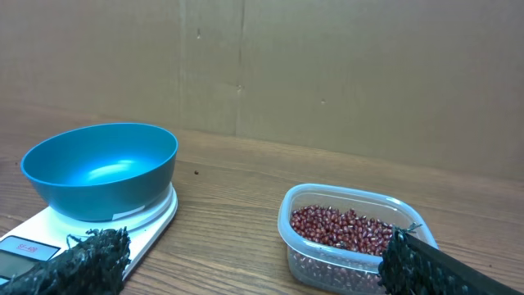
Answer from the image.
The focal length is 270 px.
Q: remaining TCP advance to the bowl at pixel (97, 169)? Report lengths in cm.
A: around 25.6 cm
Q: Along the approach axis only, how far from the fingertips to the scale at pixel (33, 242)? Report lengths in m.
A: around 0.144 m
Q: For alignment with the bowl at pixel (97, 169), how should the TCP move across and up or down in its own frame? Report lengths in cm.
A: 23.4 cm left and 11.5 cm down
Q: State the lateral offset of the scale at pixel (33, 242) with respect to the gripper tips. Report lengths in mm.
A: 247 mm left
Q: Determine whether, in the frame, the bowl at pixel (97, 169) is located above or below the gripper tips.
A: above
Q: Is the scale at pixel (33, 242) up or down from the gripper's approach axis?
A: down
